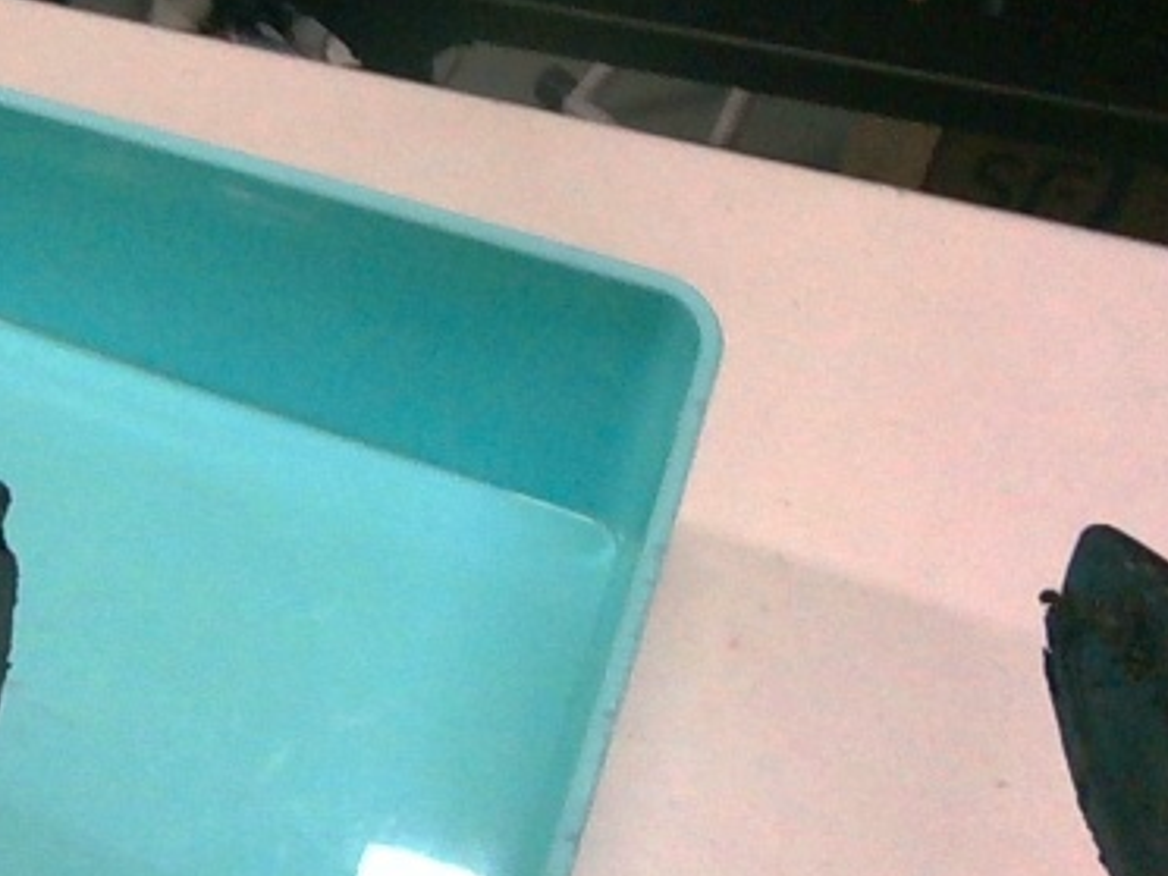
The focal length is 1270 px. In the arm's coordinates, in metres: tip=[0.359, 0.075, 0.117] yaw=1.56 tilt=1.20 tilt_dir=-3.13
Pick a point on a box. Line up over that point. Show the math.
Box: at (20, 428)
Going straight down, the gripper lands at: (519, 872)
Error right in the image ≈ -0.131 m
Error up in the image ≈ 0.136 m
Image right, in the arm's axes = (cos(yaw), sin(yaw)) = (cos(1.56), sin(1.56)) = (0.011, 1.000)
Image up, in the arm's axes = (-sin(yaw), cos(yaw)) = (-1.000, 0.011)
Move = error right × image right + error up × image up = -0.131 × (0.011, 1.000) + 0.136 × (-1.000, 0.011) = (-0.137, -0.130) m
Target = tip + move = (0.359, 0.075) + (-0.137, -0.130) = (0.222, -0.055) m
Distance to move = √((-0.137)² + (-0.130)²) = 0.189 m
Lined up to begin with (within 0.02 m)? 0.189 ≥ 0.02, so no
